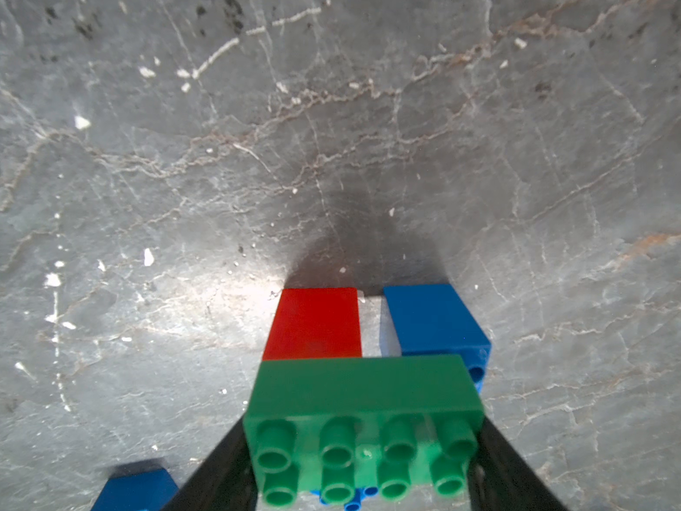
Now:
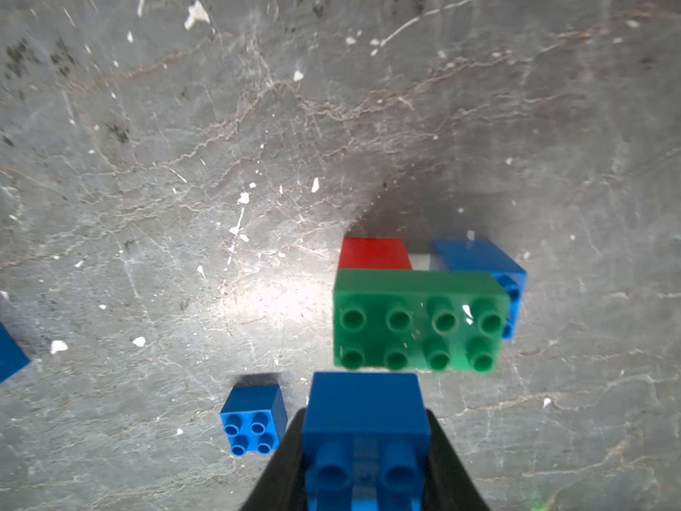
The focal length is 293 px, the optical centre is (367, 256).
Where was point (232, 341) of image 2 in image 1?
[91, 435]
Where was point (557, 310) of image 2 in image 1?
hidden
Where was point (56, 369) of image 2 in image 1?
out of view
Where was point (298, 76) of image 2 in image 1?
[81, 123]
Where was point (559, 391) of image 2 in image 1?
hidden
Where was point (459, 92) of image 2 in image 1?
[314, 134]
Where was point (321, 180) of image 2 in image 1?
[154, 251]
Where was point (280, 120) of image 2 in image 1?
[73, 182]
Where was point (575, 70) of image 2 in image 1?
[458, 102]
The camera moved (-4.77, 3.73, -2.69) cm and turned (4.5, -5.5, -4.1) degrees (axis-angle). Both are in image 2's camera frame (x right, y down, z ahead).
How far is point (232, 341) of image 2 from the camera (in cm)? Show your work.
In image 1: (91, 435)
Lens distortion: small, but non-square pixels can throw off triangulation
Depth ≈ 18.0 cm
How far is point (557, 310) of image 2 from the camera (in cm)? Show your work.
In image 1: hidden, so can't triangulate
Depth ≈ 17.2 cm
